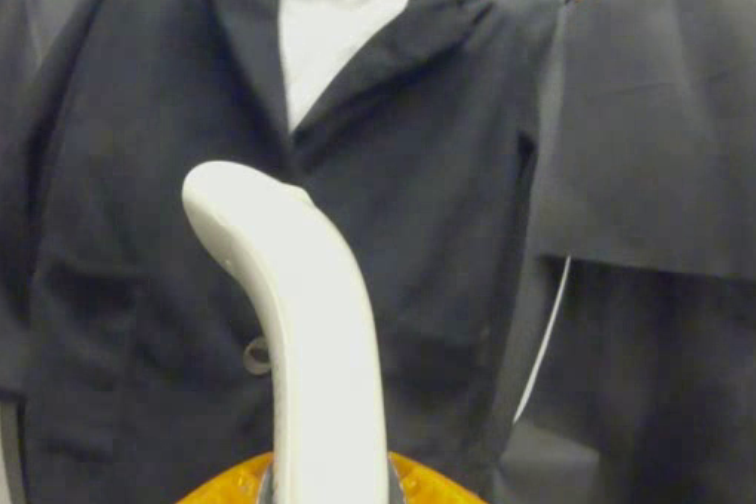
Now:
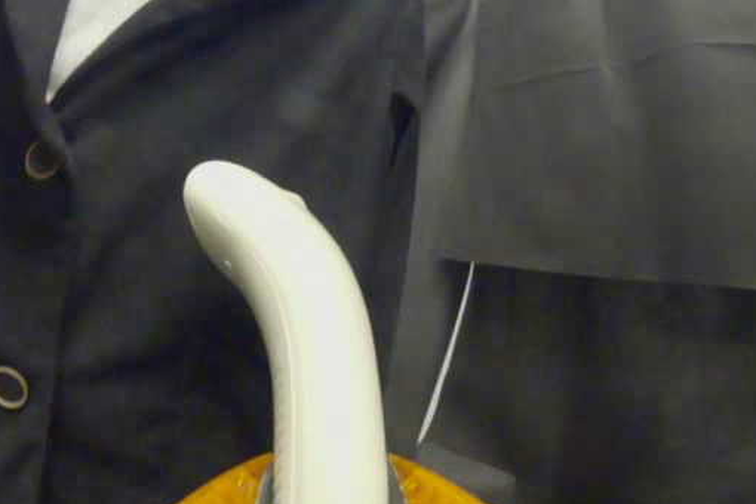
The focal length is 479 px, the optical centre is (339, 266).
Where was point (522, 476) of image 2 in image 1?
[606, 455]
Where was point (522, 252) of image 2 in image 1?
[610, 249]
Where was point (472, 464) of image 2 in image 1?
[562, 443]
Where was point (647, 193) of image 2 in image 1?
[716, 200]
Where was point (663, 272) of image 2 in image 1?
[728, 269]
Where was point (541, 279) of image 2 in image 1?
[629, 273]
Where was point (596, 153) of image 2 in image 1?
[675, 163]
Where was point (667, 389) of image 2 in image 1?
[730, 371]
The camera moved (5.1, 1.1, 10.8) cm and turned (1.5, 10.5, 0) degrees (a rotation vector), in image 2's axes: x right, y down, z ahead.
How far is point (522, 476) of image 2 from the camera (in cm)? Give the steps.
Same point in image 1: (606, 455)
Lens distortion: too large to triangulate
Estimated depth ≈ 65.0 cm
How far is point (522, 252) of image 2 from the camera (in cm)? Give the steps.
Same point in image 1: (610, 249)
Lens distortion: too large to triangulate
Estimated depth ≈ 65.9 cm
